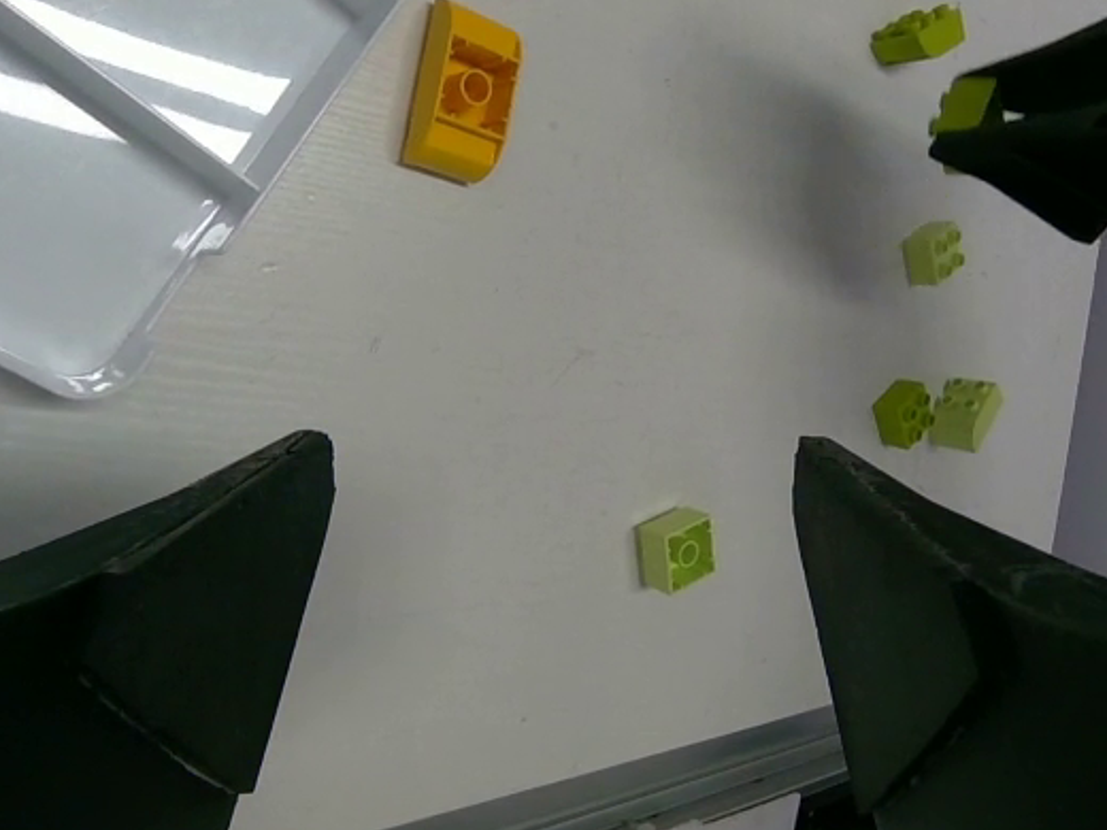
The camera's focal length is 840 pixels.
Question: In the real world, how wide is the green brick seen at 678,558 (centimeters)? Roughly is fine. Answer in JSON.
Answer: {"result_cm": 4}

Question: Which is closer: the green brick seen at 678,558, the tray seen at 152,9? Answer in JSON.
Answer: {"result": "tray"}

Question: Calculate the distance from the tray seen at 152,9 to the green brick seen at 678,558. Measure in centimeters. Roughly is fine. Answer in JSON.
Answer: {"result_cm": 31}

